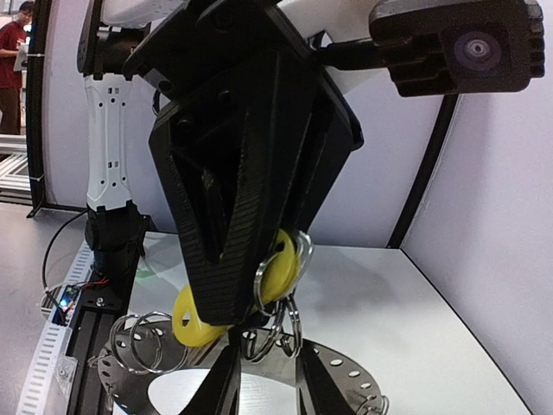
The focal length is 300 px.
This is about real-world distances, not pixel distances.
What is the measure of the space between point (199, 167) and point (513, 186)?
0.72 meters

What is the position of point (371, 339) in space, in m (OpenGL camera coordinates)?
(0.188, -0.239, -0.481)

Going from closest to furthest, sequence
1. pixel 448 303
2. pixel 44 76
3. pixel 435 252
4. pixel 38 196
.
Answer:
pixel 44 76
pixel 38 196
pixel 448 303
pixel 435 252

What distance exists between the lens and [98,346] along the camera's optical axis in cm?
33.8

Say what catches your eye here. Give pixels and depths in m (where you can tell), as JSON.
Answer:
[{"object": "yellow key", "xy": [281, 264], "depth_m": 0.073}, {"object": "keyring", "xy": [384, 405]}]

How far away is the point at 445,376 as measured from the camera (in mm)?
409

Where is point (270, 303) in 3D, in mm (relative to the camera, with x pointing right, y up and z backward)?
(1, -25, -73)

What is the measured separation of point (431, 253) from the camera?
2.435 ft

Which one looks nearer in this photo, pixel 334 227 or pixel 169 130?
pixel 169 130

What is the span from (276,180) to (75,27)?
64.7 cm

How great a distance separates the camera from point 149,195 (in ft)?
2.13

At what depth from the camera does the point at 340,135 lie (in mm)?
101

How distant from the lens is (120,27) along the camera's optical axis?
0.28 meters

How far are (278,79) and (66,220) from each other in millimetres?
679

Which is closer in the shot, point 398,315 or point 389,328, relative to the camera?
point 389,328

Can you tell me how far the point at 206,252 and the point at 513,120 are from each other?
0.78 metres

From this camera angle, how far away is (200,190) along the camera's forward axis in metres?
0.10

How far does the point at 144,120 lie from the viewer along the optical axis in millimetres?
568
